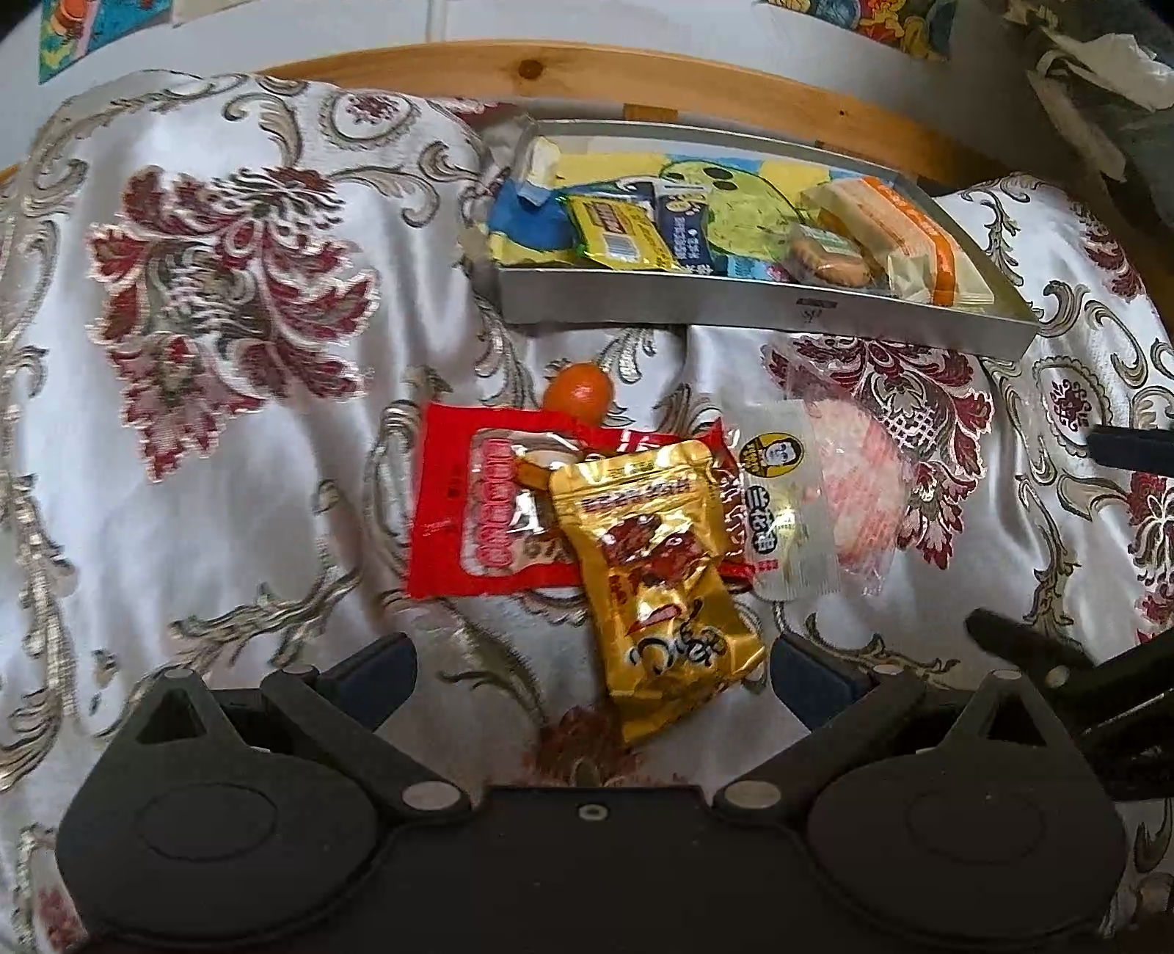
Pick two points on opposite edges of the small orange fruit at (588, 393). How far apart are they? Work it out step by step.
True span ≈ 3.0 cm
Opposite edges: (552, 380), (612, 402)
Span in the image = sqrt((612 - 552)^2 + (402 - 380)^2) = 64 px
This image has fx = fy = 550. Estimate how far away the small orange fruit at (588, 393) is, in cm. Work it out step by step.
Distance from the camera = focal length * true span / span in the image = 550 * 3.0 / 64 = 25.8 cm
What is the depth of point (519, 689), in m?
0.186
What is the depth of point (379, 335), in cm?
22.5
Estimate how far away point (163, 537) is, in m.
0.163
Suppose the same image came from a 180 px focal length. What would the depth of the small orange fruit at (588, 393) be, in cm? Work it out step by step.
Distance from the camera = focal length * true span / span in the image = 180 * 3.0 / 64 = 8.4 cm
